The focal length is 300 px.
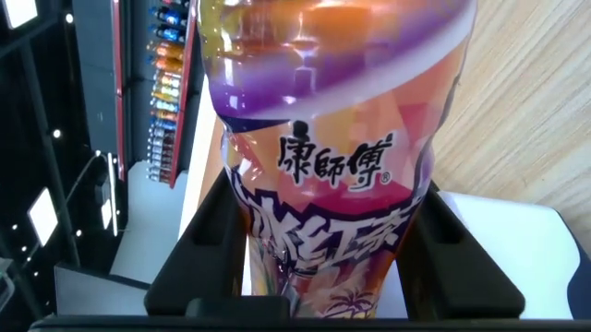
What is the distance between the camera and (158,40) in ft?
5.716

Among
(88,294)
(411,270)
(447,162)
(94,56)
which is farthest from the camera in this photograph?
(94,56)

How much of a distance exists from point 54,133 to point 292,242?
404.9 cm

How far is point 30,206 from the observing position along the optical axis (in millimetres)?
3055

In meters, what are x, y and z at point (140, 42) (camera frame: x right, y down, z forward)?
(-0.889, -0.710, 1.746)

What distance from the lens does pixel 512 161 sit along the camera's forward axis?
0.187 meters

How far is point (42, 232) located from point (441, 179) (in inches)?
166.27

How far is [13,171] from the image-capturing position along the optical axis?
2781 mm

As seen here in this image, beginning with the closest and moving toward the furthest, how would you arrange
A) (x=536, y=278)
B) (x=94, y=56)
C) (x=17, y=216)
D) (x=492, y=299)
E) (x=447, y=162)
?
1. (x=492, y=299)
2. (x=536, y=278)
3. (x=447, y=162)
4. (x=94, y=56)
5. (x=17, y=216)

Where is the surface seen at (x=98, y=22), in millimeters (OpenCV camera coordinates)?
(-1100, -802, 1692)

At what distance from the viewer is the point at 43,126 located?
305.6 centimetres

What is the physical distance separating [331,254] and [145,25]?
1.995 metres

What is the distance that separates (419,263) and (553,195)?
13.0 centimetres

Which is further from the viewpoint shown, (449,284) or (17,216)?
(17,216)

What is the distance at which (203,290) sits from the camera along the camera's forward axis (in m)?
0.069

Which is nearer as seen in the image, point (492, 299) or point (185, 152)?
point (492, 299)

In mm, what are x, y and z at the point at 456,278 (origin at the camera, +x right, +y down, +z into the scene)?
(38, 26, 72)

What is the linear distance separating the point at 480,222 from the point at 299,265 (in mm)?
81

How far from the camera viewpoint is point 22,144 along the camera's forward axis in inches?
111.27

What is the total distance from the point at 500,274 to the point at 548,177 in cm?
13.2

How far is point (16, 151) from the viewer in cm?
276.8

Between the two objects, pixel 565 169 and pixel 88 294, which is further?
pixel 88 294

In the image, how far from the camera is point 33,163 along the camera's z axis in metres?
2.997
